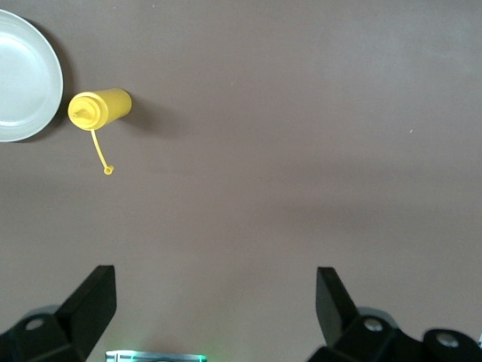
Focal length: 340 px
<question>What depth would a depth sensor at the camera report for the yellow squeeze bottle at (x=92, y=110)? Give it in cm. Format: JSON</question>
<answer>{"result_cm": 41.1}</answer>
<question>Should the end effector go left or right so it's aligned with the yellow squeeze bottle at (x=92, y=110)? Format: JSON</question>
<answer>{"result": "left"}</answer>
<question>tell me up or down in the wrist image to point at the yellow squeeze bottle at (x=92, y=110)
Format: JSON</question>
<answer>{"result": "up"}</answer>
